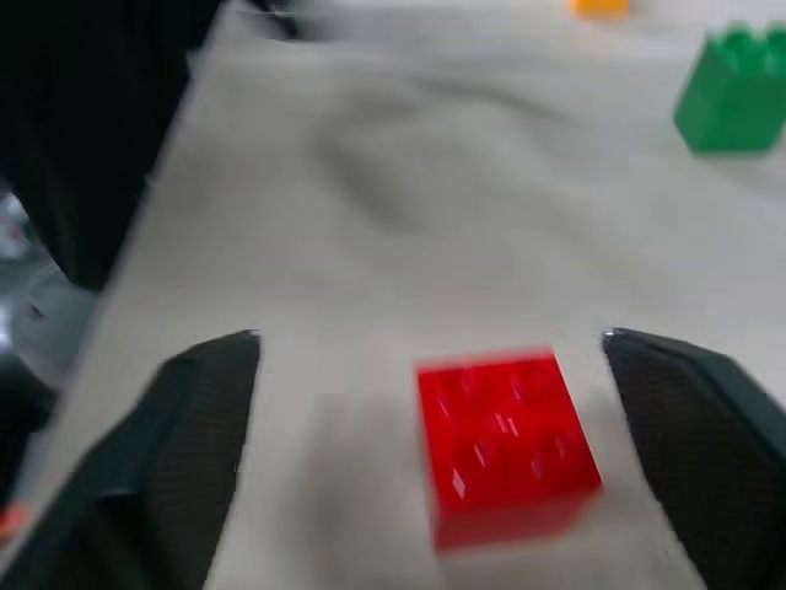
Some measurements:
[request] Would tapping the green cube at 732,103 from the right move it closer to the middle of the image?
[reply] Yes
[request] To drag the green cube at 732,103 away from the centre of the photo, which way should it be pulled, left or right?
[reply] Right
